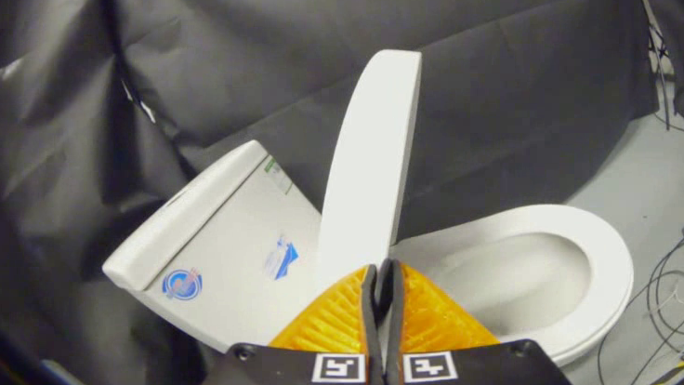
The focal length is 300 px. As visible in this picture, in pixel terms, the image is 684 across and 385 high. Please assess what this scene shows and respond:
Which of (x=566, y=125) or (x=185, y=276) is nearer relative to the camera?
(x=185, y=276)

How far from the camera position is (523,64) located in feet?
1.80

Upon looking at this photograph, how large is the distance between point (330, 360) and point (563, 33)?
83.9cm

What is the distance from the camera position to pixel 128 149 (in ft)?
1.66

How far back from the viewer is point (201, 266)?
31.0 cm

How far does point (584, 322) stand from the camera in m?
0.22

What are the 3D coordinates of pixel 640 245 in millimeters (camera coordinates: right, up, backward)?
(718, -196, -470)

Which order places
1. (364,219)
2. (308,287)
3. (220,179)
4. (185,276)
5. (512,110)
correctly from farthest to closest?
(512,110) > (308,287) > (220,179) > (185,276) > (364,219)

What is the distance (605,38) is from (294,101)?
86.0 centimetres

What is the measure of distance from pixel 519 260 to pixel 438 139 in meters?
0.37

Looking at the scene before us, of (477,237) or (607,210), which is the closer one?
(477,237)

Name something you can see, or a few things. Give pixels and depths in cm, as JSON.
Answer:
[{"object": "grey floor", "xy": [637, 174], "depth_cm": 61.3}]

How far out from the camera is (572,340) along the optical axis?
0.711ft

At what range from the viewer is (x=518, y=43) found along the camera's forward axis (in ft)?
1.72

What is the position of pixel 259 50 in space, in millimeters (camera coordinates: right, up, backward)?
(-186, 333, -564)

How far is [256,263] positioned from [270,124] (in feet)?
1.26

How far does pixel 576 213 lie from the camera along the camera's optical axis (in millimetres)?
319

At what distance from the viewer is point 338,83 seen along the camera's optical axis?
0.60 m
